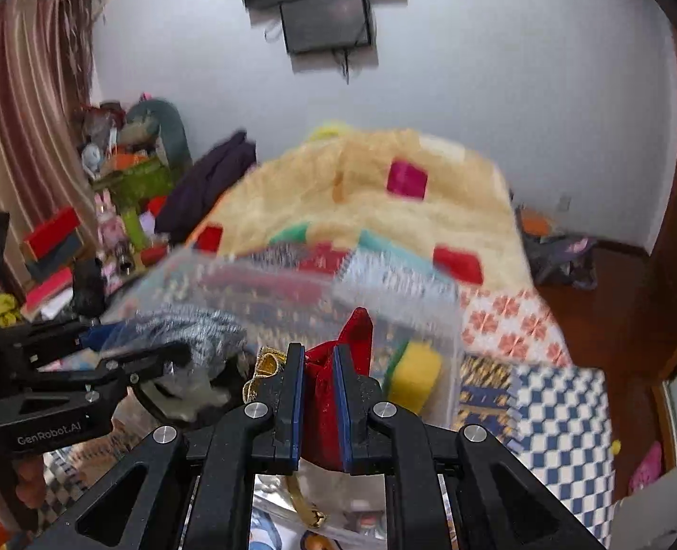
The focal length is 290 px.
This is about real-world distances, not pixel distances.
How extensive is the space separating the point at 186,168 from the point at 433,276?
5.624 ft

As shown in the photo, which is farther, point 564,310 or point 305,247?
point 564,310

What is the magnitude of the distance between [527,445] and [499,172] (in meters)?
0.672

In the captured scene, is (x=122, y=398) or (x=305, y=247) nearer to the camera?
(x=122, y=398)

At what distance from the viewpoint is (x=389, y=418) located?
74mm

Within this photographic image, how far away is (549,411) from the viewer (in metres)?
0.187

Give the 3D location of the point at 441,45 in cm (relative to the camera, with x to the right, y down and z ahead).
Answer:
(48.8, -102.7, 96.3)

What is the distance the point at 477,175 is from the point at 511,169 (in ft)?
2.942

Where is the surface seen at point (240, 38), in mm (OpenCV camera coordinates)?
(-467, -1227, 1082)

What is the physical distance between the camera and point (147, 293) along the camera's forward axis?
0.721 ft

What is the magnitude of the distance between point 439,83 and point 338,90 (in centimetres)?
48.0

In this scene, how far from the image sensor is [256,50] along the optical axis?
112.3 centimetres

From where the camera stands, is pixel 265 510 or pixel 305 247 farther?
pixel 305 247

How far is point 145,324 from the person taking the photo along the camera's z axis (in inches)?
6.30

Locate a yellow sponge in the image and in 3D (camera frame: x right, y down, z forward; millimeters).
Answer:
(418, 372), at (48, 56, 162)

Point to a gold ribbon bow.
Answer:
(269, 364)

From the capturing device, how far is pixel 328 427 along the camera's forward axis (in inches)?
3.93

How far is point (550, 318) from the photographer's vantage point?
0.341 metres

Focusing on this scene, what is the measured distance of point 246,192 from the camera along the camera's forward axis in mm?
705
